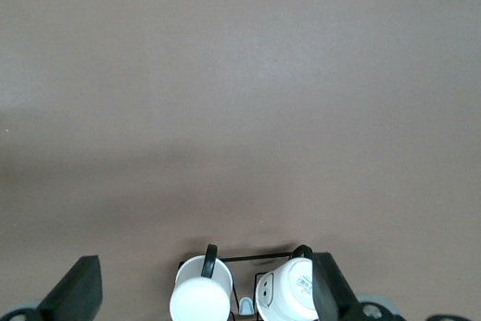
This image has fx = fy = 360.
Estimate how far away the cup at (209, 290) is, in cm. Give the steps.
Actual span ≈ 8.3 cm
Edge pixels: (174, 287), (230, 293)
Apparent span = √((230 − 174)² + (293 − 287)²) = 56 px
Depth = focal length × actual span ÷ apparent span = 360 × 8.3 ÷ 56 = 53.4 cm
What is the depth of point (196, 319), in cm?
50.7
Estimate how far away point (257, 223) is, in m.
0.651
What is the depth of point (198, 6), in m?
0.609
